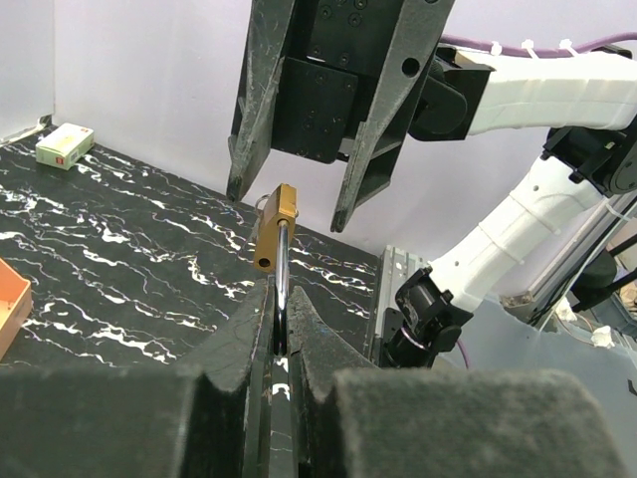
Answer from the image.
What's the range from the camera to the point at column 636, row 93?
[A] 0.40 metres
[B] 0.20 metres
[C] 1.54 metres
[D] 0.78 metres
A
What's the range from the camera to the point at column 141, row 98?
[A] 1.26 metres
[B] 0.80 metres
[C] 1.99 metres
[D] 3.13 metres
B
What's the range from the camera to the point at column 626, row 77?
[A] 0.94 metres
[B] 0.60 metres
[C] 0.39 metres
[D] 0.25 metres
C
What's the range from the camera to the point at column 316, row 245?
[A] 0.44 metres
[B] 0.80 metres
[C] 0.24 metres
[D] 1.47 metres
B
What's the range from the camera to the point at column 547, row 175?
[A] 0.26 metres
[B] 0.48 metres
B
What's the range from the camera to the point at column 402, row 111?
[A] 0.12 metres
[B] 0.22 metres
B
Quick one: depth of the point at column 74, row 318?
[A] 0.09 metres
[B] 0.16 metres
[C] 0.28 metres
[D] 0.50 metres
D
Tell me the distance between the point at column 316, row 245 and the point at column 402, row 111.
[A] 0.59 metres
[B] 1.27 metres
A
